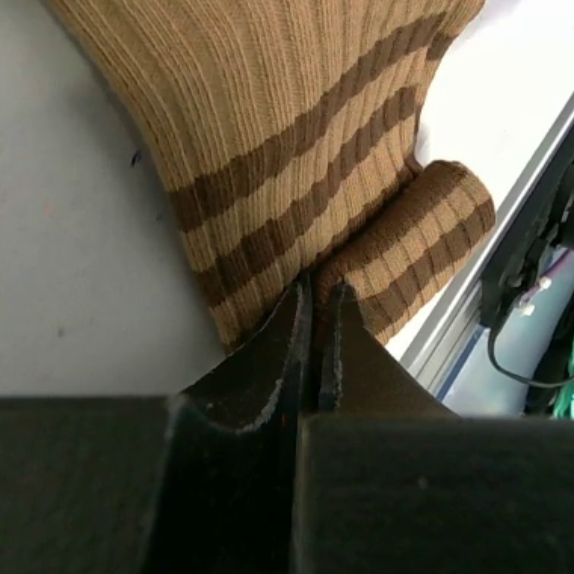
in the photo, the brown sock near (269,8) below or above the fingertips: Above.
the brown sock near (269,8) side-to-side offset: Left by 0.6 cm.
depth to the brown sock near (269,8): 8.7 cm.
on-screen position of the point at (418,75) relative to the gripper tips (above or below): Above.
